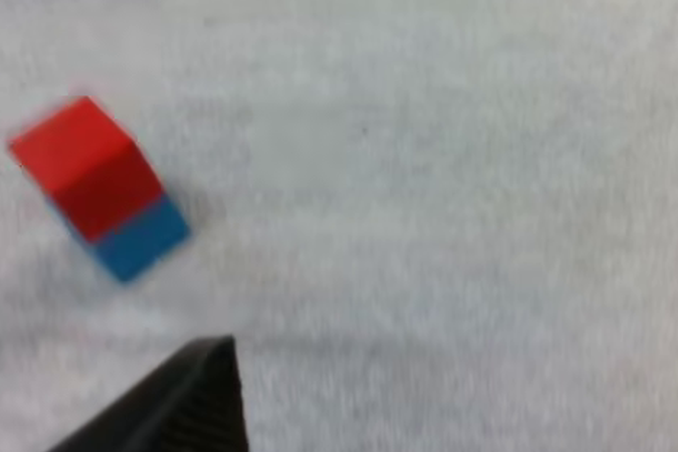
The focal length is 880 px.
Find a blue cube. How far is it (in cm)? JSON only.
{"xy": [139, 238], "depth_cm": 40.6}
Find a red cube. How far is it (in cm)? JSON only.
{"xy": [83, 161], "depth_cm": 36.8}
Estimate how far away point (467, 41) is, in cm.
51.8
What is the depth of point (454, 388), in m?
0.363
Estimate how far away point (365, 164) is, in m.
0.458
